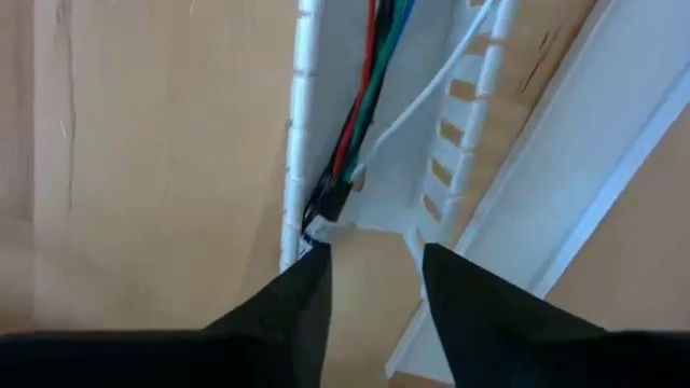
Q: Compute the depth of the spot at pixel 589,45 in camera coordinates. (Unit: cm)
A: About 14.6cm.
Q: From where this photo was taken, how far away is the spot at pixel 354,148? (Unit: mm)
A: About 145mm.
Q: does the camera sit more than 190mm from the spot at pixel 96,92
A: No.
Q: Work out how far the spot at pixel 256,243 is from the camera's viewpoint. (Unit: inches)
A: About 6.9in.
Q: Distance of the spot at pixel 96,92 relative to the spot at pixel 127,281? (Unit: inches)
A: About 3.8in.
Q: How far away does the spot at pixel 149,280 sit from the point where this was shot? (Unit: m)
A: About 0.184m.
